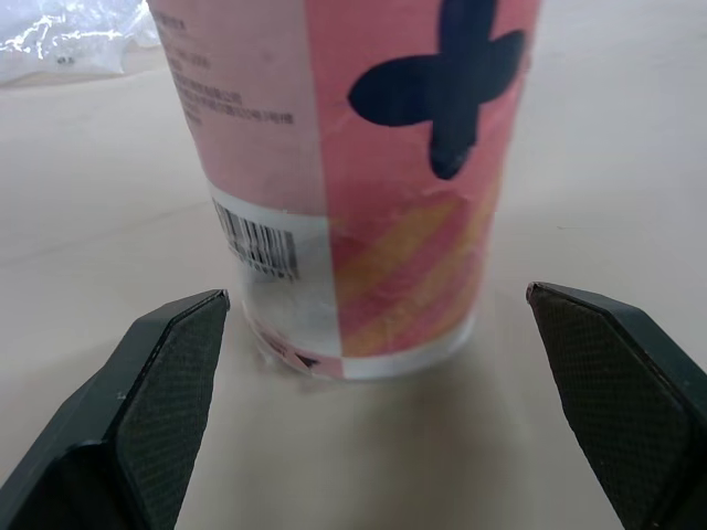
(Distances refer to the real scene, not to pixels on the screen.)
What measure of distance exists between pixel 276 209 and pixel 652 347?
66mm

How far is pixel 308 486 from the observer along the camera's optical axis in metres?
0.09

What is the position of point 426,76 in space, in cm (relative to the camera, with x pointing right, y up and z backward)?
(1.0, 2.7, -6.2)

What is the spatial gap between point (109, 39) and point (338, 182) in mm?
307

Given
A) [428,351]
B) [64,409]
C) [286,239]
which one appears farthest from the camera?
[428,351]

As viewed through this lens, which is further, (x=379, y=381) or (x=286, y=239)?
(x=379, y=381)

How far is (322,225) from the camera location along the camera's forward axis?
0.263 ft

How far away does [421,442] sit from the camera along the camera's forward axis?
0.10 metres

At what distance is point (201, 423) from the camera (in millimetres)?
81

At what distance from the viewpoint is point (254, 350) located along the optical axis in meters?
0.12

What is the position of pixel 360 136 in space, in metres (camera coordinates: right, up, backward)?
(0.001, 0.020, -0.067)

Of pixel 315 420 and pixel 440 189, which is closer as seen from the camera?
pixel 440 189

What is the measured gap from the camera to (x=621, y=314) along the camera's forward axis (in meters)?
0.07

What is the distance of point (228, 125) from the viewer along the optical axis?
0.238 feet

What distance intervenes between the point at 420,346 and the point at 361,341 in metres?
0.01

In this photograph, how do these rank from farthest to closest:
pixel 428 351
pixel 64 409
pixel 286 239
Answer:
pixel 428 351, pixel 286 239, pixel 64 409

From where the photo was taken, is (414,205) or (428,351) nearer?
(414,205)

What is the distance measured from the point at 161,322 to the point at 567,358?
77 mm

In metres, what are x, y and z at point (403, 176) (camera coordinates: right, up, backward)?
(0.008, 0.015, -0.073)

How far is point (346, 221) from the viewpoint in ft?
0.26

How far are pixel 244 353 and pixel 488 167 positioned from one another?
0.08 meters

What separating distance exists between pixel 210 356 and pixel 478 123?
0.07m

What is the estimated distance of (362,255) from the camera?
84 millimetres
